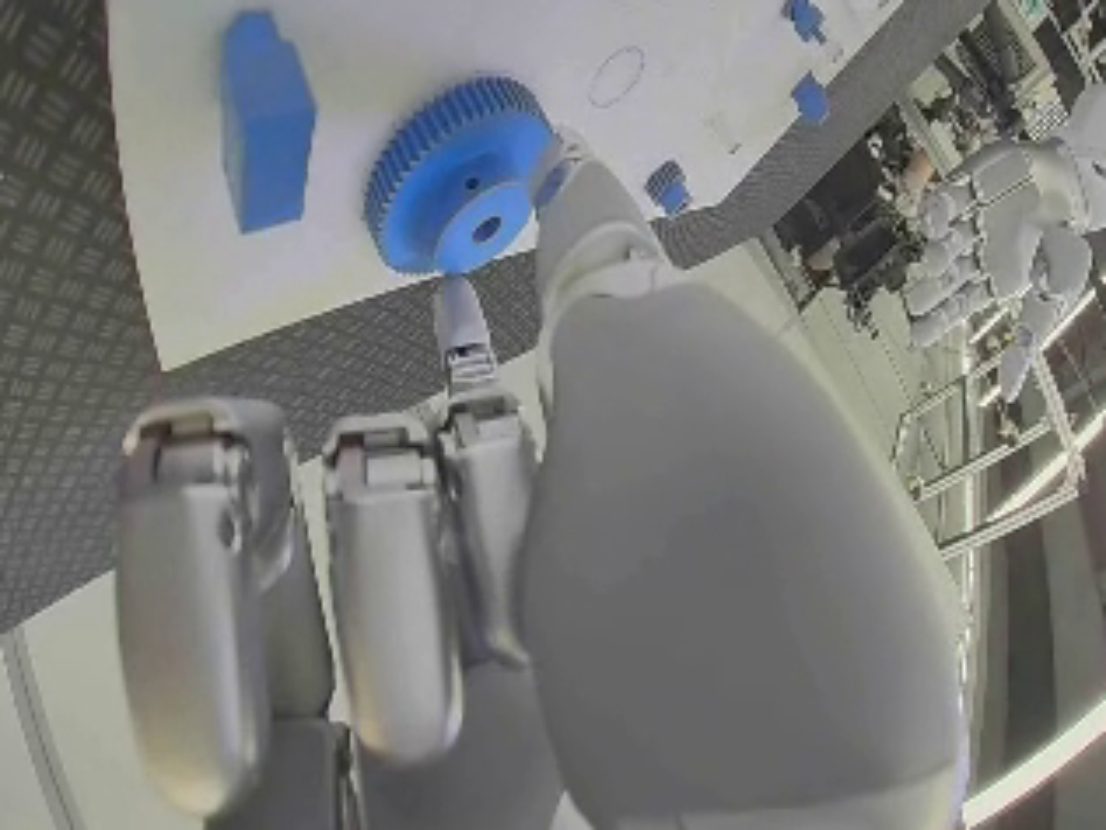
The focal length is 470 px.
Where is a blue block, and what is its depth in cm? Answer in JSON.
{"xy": [264, 92], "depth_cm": 5.5}
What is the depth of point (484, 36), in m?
0.100
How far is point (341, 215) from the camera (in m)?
0.112
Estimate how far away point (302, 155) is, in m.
0.062
